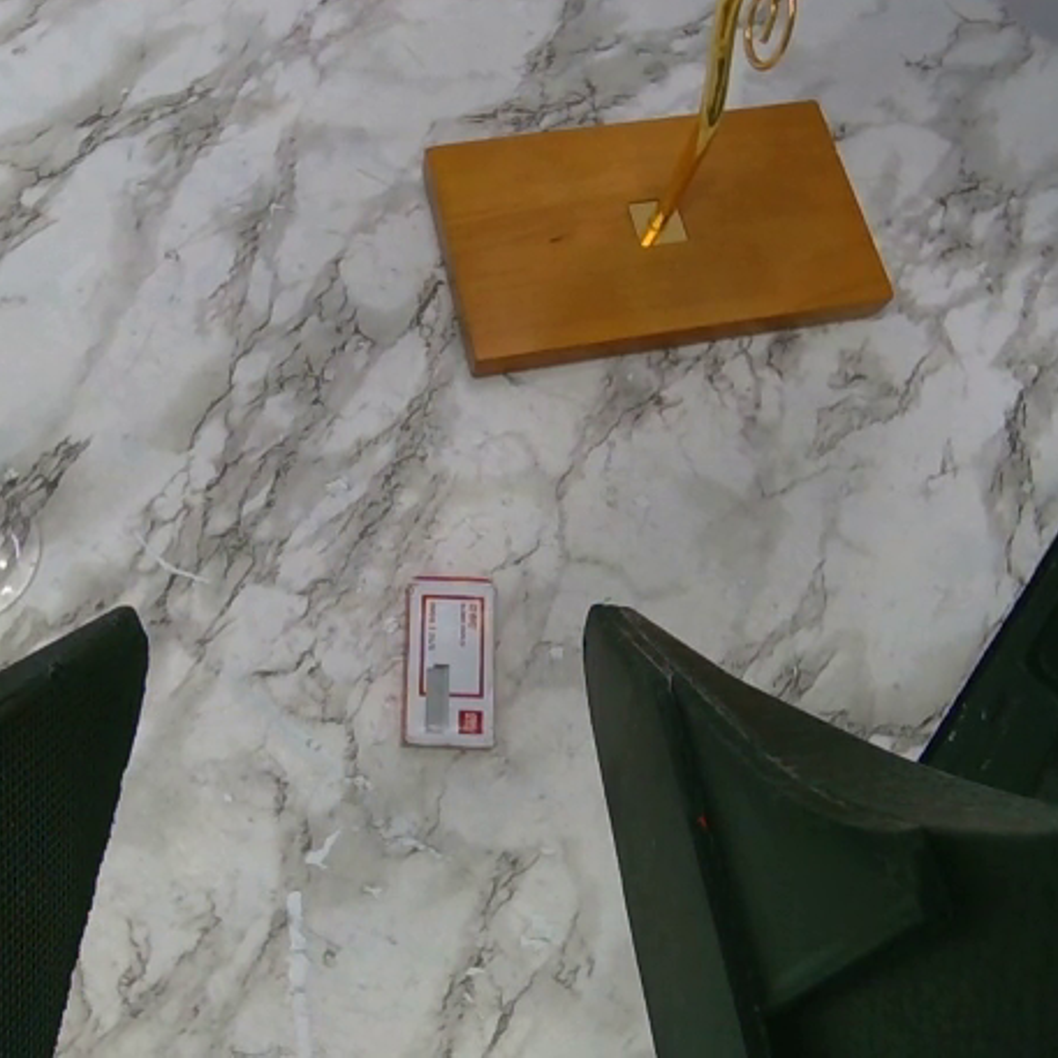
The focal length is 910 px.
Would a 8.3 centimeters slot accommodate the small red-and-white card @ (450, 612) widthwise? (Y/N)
Y.

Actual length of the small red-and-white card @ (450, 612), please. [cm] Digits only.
6.9

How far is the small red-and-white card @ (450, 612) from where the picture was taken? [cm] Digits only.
38.6

